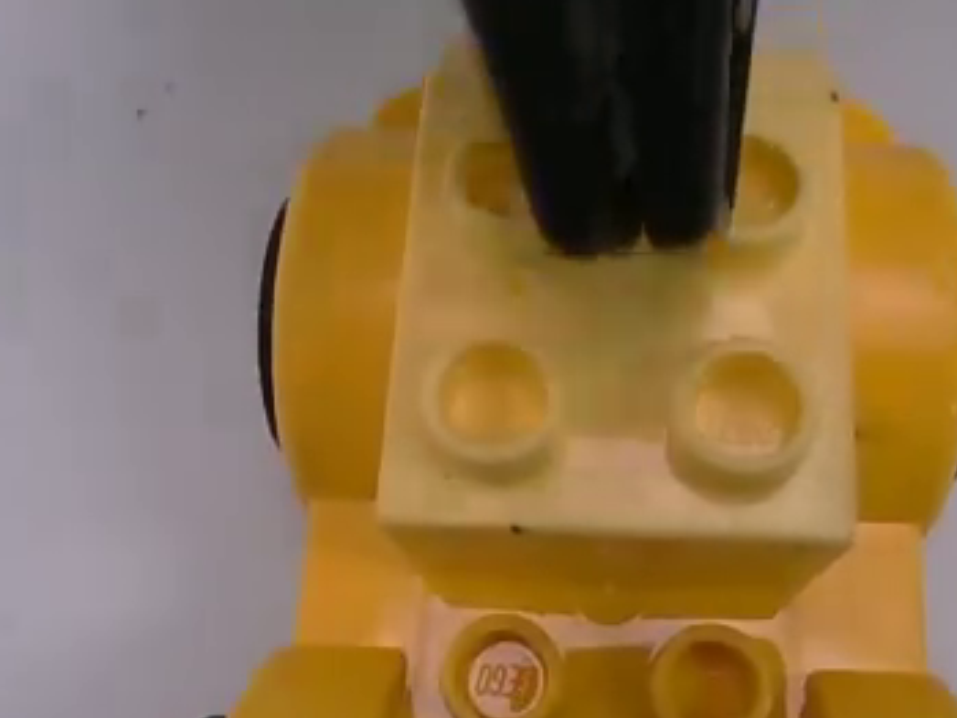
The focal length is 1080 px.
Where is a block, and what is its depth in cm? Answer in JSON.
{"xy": [629, 423], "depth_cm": 7.1}
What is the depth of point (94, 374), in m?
0.118
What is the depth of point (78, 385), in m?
0.118
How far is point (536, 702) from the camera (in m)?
0.082
